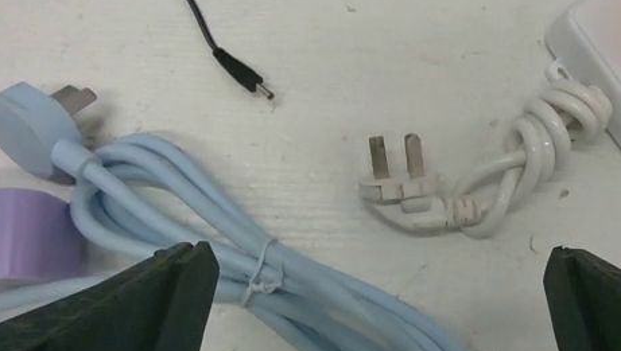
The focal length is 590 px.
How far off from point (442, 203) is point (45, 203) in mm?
150

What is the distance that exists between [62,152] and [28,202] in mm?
27

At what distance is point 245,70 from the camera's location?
263mm

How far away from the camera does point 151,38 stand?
0.276 m

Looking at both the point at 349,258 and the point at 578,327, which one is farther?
the point at 349,258

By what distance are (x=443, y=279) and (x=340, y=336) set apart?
54 millimetres

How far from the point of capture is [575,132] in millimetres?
245

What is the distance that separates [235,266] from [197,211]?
0.032 metres

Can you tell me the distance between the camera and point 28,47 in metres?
0.275

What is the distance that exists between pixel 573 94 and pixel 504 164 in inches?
1.72

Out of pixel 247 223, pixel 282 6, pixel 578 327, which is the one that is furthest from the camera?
pixel 282 6

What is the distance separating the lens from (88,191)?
238 millimetres

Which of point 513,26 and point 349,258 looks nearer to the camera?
point 349,258

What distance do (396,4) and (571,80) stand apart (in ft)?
0.298

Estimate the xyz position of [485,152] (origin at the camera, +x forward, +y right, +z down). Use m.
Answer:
(0.262, 0.081, -0.011)

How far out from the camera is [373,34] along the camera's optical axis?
276mm

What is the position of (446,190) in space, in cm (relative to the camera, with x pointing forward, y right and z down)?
(25.6, 6.1, 0.7)

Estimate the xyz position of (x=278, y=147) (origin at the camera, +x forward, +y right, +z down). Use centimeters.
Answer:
(26.4, -1.3, -1.2)

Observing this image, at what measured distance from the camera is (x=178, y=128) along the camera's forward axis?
0.267 metres

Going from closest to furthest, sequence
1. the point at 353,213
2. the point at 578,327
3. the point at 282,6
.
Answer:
the point at 578,327 → the point at 353,213 → the point at 282,6

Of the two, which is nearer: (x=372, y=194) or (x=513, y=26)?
(x=372, y=194)

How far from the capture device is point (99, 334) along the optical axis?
0.335ft

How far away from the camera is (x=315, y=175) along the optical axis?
10.30 inches
